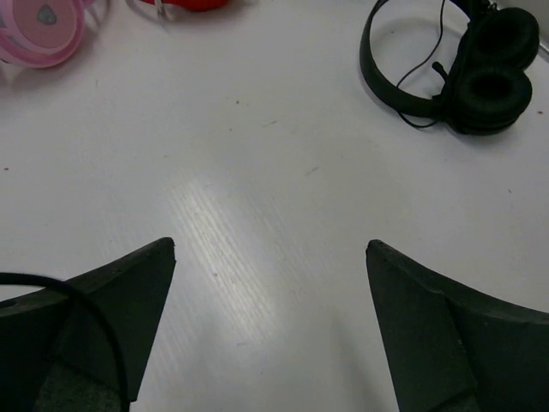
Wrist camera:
Question: Which one is less deep in the scene, the surface at <334, 342> or the surface at <459, 165>? Reply in plain English.
Answer: Between the surface at <334, 342> and the surface at <459, 165>, the one more in the foreground is the surface at <334, 342>.

Question: How far away does the bulkier black headset @ <467, 73> sit from the point where this was shot? Reply in plain English.
Answer: The distance between the lens and the bulkier black headset @ <467, 73> is 31.7 cm.

Question: How far is the surface at <63, 338> from me, looking through this camera? Reply in plain English.
Answer: The distance between the lens and the surface at <63, 338> is 7.4 cm.

